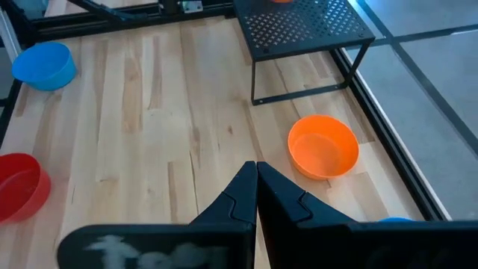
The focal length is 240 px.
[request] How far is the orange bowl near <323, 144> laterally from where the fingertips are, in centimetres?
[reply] right: 15.0 cm
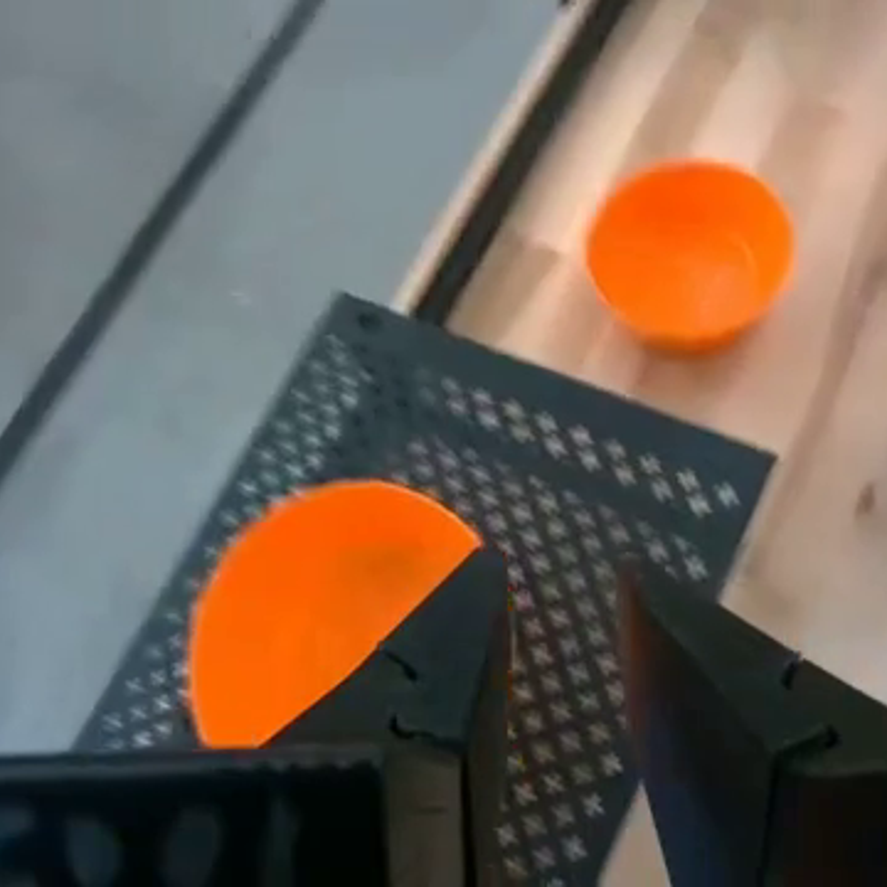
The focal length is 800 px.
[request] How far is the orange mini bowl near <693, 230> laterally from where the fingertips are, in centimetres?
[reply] right: 11.3 cm
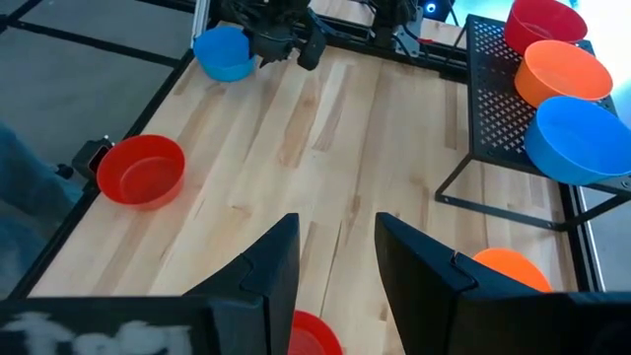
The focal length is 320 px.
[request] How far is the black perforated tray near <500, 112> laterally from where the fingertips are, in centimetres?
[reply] right: 25.2 cm
